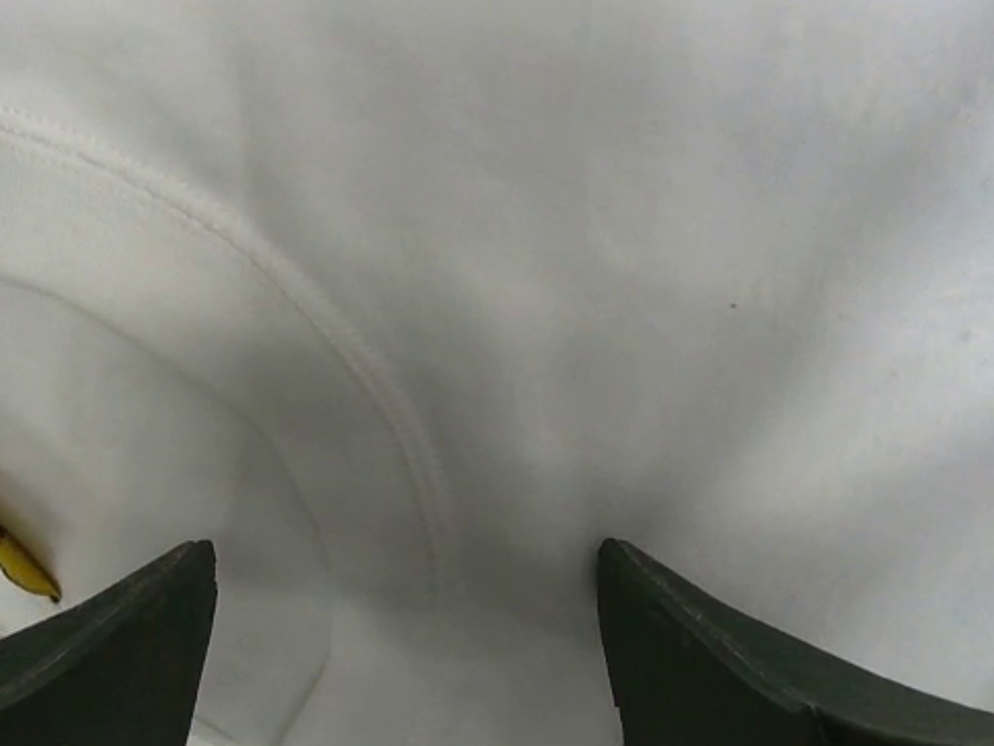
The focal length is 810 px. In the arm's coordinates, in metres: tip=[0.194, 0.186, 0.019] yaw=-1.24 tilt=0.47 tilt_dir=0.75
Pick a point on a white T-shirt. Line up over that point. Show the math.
White T-shirt: at (403, 278)
Going straight down, the gripper lands at: (413, 537)
Offset right in the image ≈ -0.001 m
Offset up in the image ≈ 0.050 m
Image right, in the arm's axes = (cos(yaw), sin(yaw)) = (cos(-1.24), sin(-1.24)) = (0.325, -0.946)
Image up, in the arm's axes = (-sin(yaw), cos(yaw)) = (0.946, 0.325)
Move = offset right · image right + offset up · image up = -0.001 · (0.325, -0.946) + 0.050 · (0.946, 0.325) = (0.047, 0.017) m
Goal = tip + move = (0.194, 0.186) + (0.047, 0.017) = (0.241, 0.203) m
Length of the move = √(0.047² + 0.017²) = 0.050 m
Lined up to begin with (within 0.02 m)? 0.050 ≥ 0.02, so no
